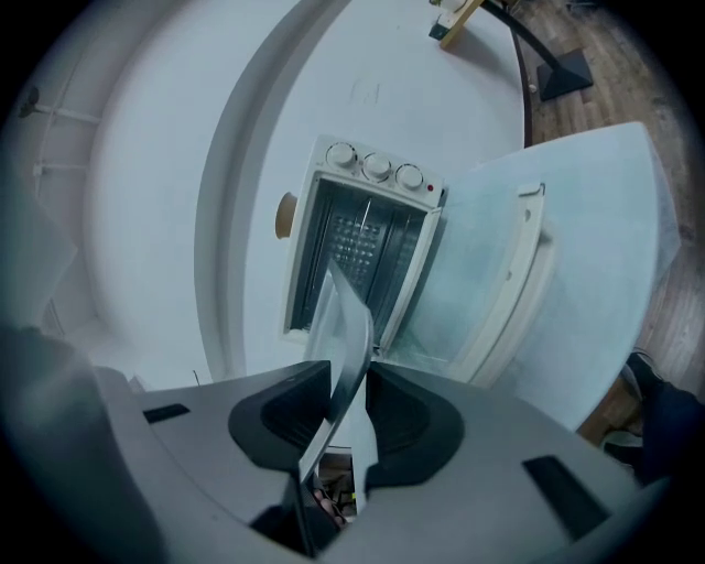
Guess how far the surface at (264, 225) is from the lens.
approx. 23.4in

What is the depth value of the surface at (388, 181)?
approx. 9.9in

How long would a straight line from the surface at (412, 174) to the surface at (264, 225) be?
approx. 22.3in

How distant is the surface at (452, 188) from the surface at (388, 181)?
approx. 5.3in

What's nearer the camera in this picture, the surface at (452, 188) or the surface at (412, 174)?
the surface at (412, 174)

